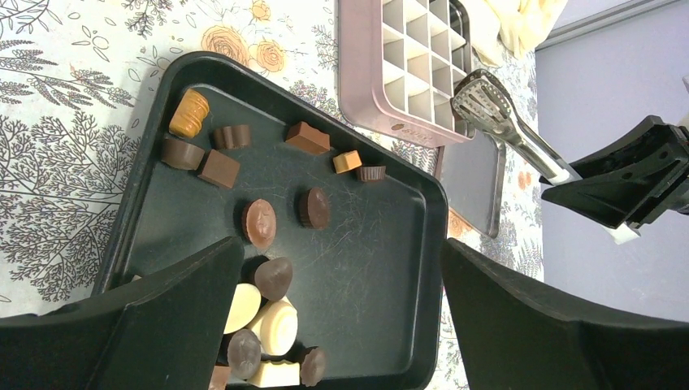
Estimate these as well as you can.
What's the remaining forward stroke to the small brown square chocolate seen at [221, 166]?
approximately 9.1 cm
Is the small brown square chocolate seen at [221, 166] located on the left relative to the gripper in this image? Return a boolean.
true
